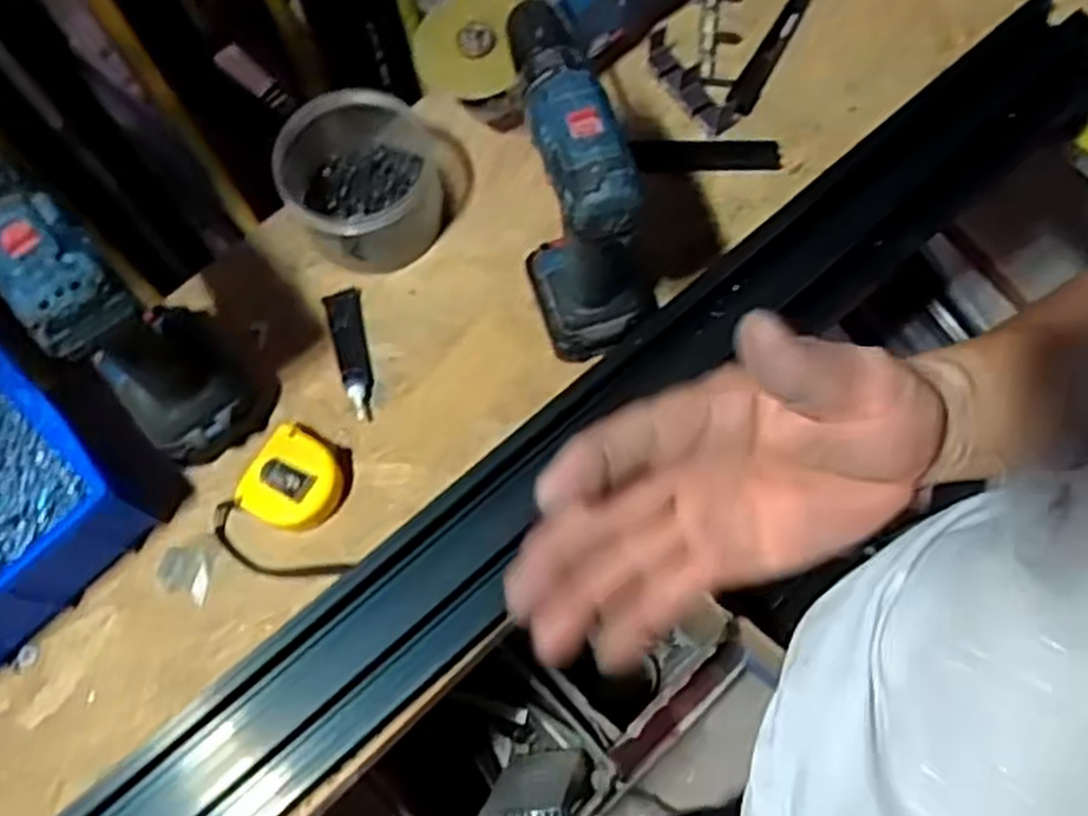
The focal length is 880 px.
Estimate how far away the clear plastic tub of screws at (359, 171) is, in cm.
66.7
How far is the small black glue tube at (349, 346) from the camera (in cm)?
66.2
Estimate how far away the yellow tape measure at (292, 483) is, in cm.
62.7
